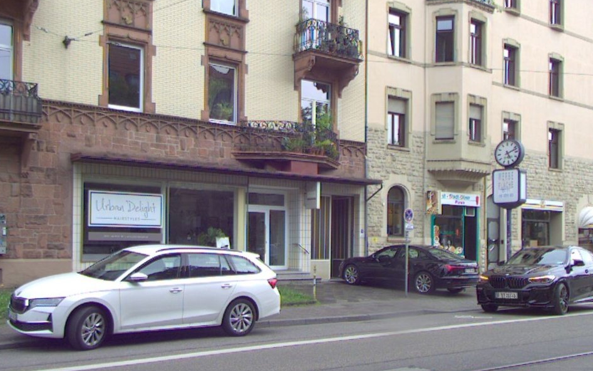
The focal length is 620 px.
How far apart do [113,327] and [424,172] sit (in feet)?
63.6

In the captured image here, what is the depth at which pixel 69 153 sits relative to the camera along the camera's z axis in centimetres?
1689

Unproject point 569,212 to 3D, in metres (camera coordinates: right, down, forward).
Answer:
(14.14, 1.39, 33.76)

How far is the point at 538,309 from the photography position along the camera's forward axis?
15.0 m

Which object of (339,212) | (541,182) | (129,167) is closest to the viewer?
(129,167)

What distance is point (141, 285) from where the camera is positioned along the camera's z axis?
927cm

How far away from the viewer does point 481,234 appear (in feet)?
94.0

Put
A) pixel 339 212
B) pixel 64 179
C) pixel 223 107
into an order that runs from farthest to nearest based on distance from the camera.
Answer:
pixel 339 212, pixel 223 107, pixel 64 179

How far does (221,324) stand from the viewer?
33.6ft

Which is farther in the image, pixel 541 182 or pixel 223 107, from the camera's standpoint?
pixel 541 182

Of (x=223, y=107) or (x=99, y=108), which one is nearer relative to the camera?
(x=99, y=108)

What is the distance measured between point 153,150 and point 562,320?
12002 mm

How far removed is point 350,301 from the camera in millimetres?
15222

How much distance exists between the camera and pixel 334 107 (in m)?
23.6

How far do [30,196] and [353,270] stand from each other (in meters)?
10.7

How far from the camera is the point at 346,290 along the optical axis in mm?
17770

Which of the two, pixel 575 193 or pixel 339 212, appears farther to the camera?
pixel 575 193

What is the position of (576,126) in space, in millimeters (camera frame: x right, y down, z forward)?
(14673, -2884, 34562)

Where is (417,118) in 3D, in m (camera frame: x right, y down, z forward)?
(4.98, -2.66, 26.55)

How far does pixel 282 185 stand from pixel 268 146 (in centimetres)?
231

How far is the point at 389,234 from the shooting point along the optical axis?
82.1 feet

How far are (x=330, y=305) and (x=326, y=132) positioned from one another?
969 centimetres

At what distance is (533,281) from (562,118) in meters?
20.9
